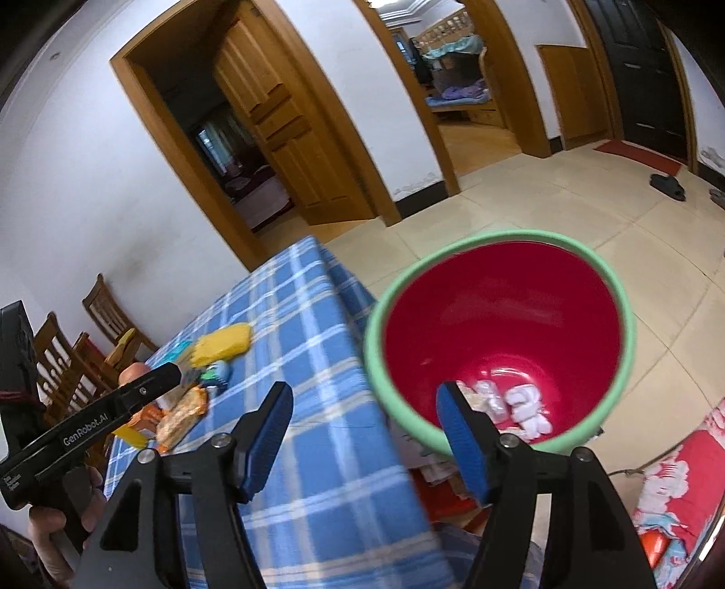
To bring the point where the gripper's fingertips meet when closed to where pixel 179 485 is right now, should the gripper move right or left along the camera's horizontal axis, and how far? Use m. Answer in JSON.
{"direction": "left", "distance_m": 0.057}

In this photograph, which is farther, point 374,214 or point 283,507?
point 374,214

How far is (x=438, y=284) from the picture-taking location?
0.312 m

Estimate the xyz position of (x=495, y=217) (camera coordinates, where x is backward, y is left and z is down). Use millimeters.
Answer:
(-1254, -679, -503)

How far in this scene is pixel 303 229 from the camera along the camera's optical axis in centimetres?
241.7

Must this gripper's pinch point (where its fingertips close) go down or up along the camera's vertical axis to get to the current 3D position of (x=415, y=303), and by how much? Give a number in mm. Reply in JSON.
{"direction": "up", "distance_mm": 49}

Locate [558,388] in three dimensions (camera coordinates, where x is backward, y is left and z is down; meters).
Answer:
(-0.327, -0.287, 0.108)

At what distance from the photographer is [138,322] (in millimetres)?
1595

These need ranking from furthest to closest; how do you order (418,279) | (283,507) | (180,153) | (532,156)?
1. (532,156)
2. (180,153)
3. (418,279)
4. (283,507)

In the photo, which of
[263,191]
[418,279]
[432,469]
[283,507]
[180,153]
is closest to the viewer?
[283,507]

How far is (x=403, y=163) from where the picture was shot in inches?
56.28

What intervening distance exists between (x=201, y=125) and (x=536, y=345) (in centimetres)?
530.7

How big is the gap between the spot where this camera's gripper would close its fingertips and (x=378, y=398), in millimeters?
79

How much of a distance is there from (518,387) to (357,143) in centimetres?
142.7

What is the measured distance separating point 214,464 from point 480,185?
191.7 centimetres

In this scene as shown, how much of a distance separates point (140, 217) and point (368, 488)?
1876 mm

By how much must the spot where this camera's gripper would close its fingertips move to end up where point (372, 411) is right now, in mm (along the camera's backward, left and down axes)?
(-60, -5, 32)

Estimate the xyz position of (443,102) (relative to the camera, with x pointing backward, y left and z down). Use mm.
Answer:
(-3212, -1233, -3265)

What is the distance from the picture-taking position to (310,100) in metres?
1.274

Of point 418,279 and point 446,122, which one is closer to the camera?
point 418,279

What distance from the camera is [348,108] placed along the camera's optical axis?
1180mm

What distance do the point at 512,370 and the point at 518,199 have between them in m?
1.303

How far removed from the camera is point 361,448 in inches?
6.74

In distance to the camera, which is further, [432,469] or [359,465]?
[432,469]

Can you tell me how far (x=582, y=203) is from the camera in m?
1.013

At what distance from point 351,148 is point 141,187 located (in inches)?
49.97

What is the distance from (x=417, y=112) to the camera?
124.9 cm
